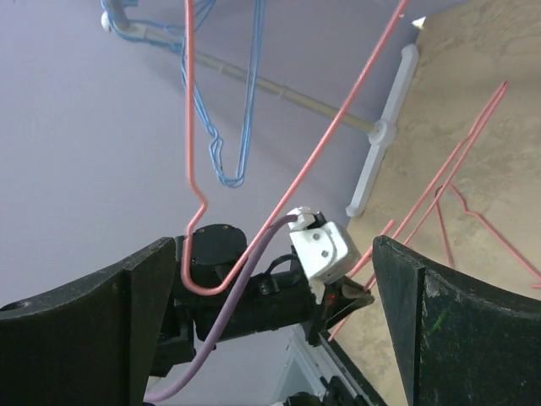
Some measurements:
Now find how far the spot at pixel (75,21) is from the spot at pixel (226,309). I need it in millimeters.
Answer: Around 554 mm.
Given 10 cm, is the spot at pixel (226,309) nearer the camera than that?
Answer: No.
